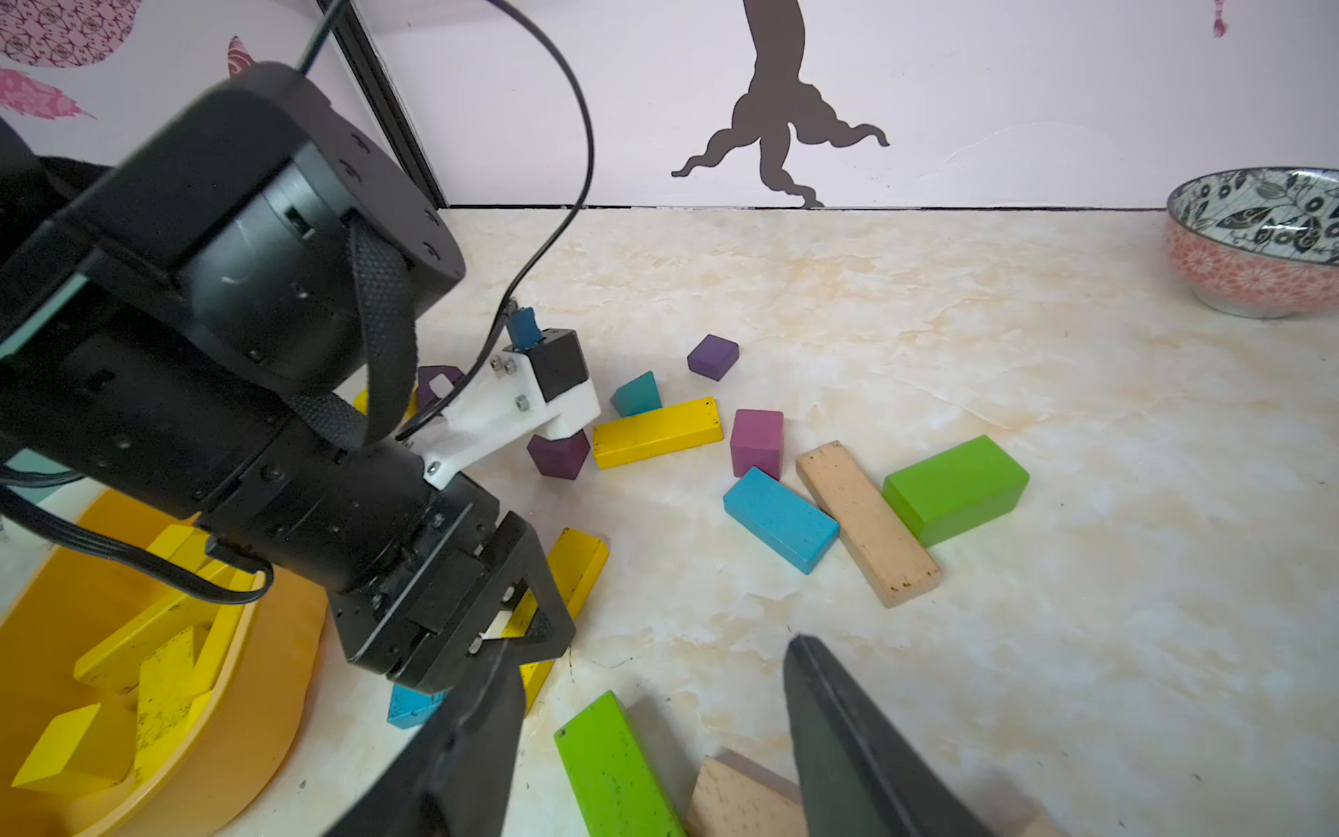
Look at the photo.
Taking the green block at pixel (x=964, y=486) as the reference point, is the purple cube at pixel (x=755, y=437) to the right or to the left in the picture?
Left

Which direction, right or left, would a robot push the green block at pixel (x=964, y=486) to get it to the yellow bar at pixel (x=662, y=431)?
Left

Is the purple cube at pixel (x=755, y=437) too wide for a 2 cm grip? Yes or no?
Yes

